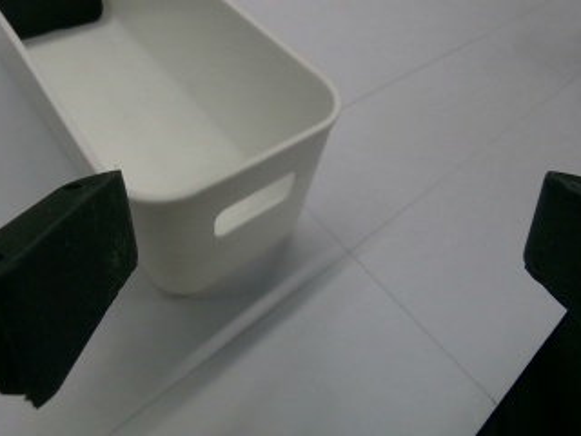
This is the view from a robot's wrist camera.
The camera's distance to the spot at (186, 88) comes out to twenty-eight centimetres.
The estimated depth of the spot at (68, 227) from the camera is seven centimetres.
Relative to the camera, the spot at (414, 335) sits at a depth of twenty-one centimetres.
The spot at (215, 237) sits sixteen centimetres from the camera.
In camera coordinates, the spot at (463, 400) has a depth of nineteen centimetres.
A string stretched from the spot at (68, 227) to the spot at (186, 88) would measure twenty-three centimetres.
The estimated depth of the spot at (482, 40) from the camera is thirty-eight centimetres.
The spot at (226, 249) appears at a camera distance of eighteen centimetres.
